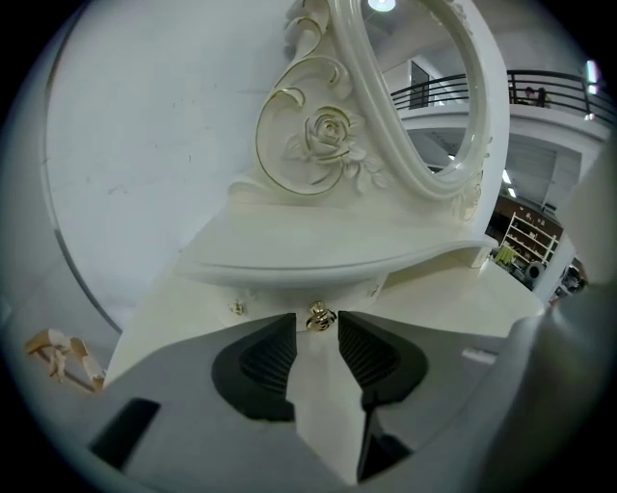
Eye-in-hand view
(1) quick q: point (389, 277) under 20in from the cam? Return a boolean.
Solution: true
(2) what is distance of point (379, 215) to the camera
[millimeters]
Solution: 237
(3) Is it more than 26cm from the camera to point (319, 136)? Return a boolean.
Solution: false
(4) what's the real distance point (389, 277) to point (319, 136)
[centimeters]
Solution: 23.8
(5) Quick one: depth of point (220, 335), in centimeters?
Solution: 6.8
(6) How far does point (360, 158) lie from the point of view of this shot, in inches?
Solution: 7.3
